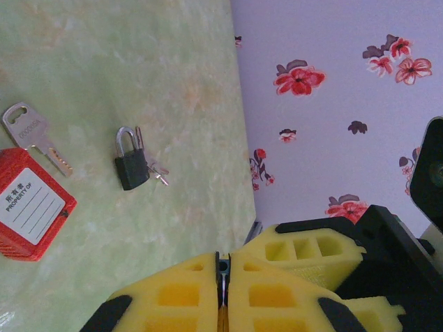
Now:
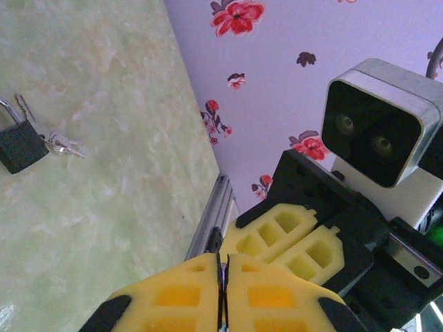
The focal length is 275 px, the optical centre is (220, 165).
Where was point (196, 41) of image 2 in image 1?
[257, 95]
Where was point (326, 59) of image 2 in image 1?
[377, 131]
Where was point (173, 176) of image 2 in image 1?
[221, 214]
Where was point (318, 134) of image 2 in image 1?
[359, 199]
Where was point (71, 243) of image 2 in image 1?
[146, 259]
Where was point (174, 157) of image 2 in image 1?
[224, 196]
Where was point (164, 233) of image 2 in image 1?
hidden
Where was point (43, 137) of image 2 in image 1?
[146, 163]
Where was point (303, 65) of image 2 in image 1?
[354, 133]
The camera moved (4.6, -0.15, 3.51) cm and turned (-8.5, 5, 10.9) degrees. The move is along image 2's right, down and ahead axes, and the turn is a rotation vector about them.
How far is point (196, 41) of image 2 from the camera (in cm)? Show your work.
In image 1: (257, 95)
Lens distortion: small
With the camera's turn undone = (257, 95) rotated by (8.5, -5, -10.9) degrees = (216, 46)
Shift in x = 216 - 196 = 20 px
Pixels from centre = 216 - 220 = -4 px
Depth = (focal length * move right - pixels from centre * move ahead) / shift = (275 * 4.6 - (-4) * 3.51) / 20 = (1265 - (-14.04)) / 20 = 1279.04 / 20 = 64.0 cm
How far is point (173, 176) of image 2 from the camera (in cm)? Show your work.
In image 1: (221, 214)
Lens distortion: small
With the camera's turn undone = (221, 214) rotated by (8.5, -5, -10.9) degrees = (203, 174)
Shift in x = 203 - 173 = 30 px
Pixels from centre = 203 - 220 = -17 px
Depth = (focal length * move right - pixels from centre * move ahead) / shift = (275 * 4.6 - (-17) * 3.51) / 30 = (1265 - (-59.67)) / 30 = 1324.67 / 30 = 44.2 cm
